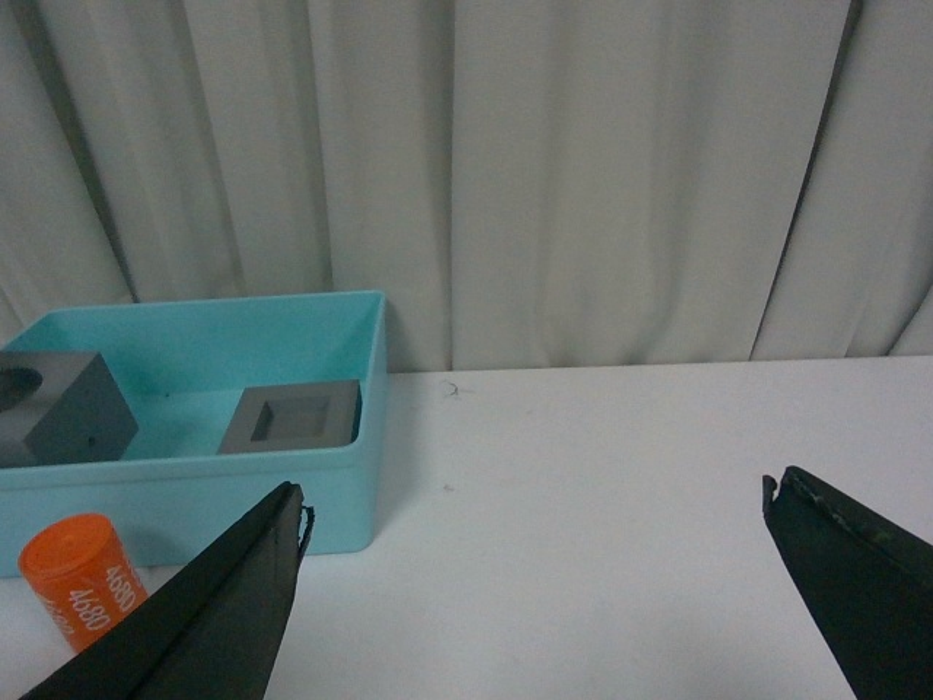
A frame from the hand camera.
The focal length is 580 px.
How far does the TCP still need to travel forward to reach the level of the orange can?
134 millimeters
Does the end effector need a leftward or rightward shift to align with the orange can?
left
